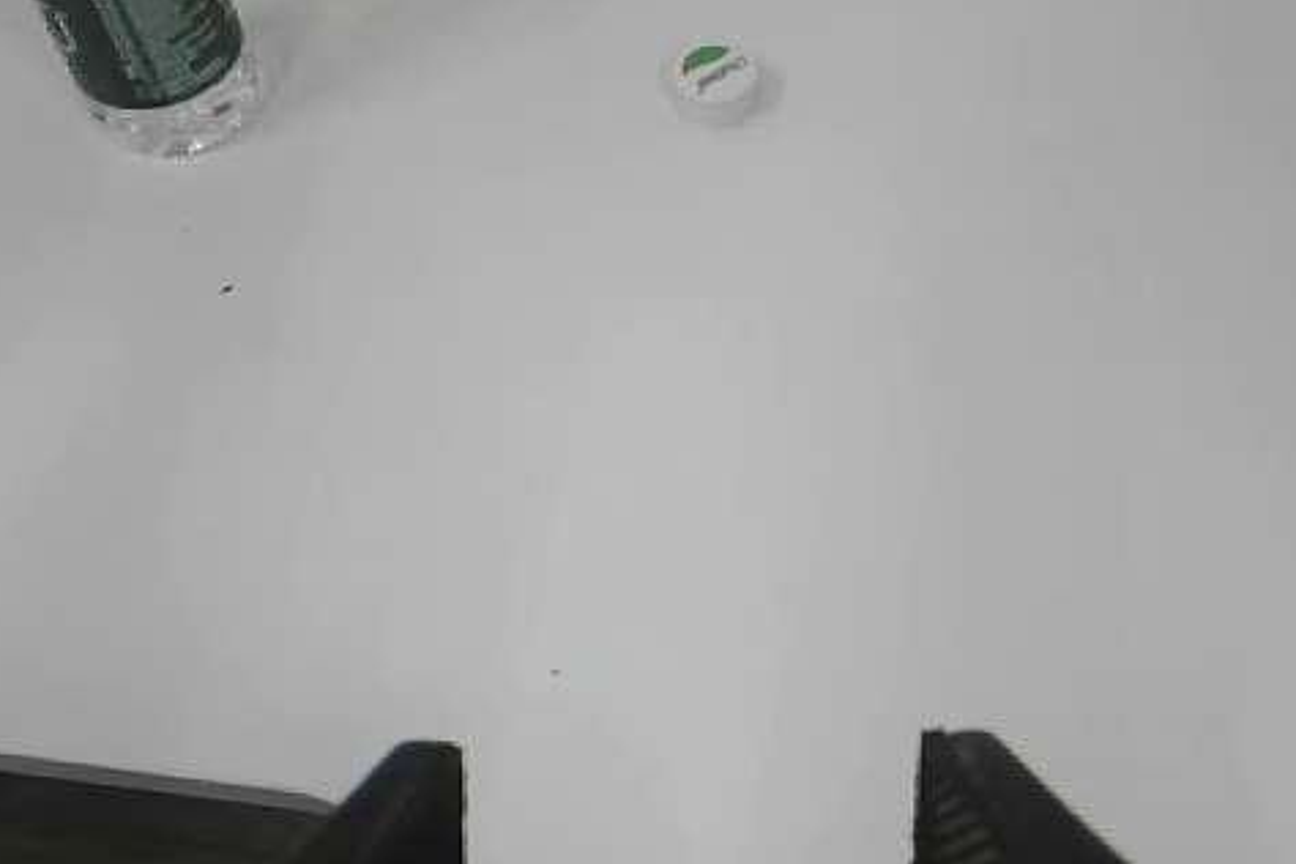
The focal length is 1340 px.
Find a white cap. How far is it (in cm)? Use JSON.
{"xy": [709, 83], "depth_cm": 48.7}
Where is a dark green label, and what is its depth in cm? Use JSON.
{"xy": [149, 31], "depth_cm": 43.3}
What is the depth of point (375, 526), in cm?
40.7
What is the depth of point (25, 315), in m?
0.446
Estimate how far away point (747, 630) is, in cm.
39.0
